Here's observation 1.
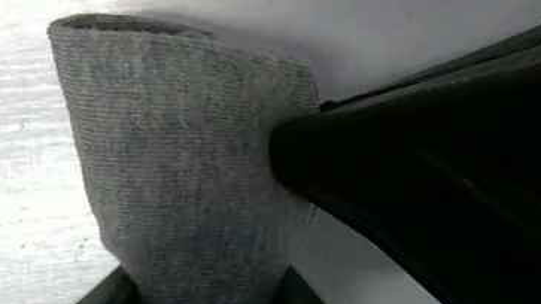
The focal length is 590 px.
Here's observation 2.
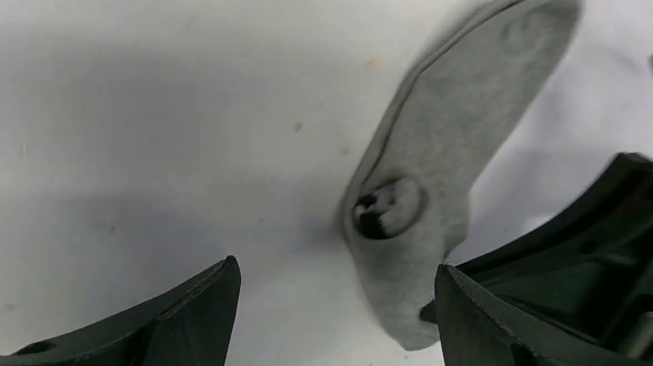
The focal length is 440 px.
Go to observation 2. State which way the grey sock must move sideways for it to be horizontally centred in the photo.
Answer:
left
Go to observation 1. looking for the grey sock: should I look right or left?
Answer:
left
